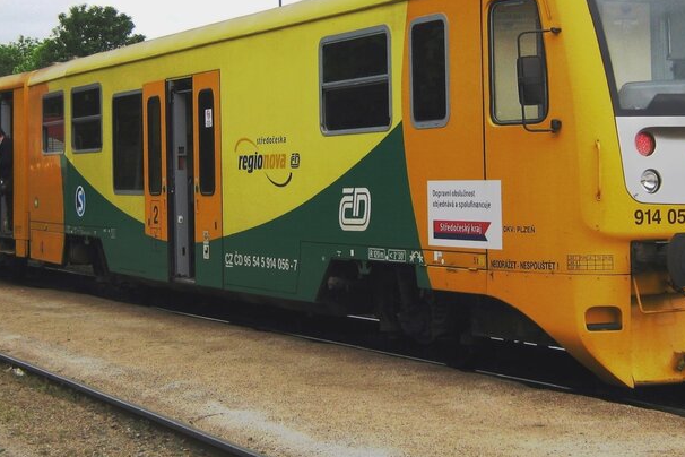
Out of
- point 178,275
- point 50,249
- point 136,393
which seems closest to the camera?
point 136,393

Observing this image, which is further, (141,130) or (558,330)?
(141,130)

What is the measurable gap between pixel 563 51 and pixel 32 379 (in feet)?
16.6

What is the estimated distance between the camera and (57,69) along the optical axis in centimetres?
1656

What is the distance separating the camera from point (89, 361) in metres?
10.9

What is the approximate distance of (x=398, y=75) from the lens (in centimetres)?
959

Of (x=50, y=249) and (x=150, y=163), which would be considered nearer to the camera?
(x=150, y=163)

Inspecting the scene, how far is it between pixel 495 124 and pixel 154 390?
3.25 meters

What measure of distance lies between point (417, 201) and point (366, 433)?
2280mm

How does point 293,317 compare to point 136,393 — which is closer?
point 136,393

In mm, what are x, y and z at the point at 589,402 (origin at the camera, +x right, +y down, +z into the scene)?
(1679, 1175, 8469)

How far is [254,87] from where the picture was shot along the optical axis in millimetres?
11672

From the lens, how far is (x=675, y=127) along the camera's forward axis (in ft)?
26.0

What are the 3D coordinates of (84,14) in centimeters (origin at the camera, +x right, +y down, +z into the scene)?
(-1641, -1362, 7856)

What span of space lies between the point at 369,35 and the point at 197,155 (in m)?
3.47

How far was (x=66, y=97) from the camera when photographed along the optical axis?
635 inches

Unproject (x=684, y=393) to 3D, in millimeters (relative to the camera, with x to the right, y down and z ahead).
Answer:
(2467, 1184, 8968)

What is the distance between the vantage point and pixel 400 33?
31.3ft

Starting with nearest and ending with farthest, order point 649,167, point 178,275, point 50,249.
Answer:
point 649,167 < point 178,275 < point 50,249

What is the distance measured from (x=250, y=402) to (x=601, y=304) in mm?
2606

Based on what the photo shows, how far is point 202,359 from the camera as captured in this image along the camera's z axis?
35.4 feet

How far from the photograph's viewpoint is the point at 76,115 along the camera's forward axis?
15776 mm

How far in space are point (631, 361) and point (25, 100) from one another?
11.9m
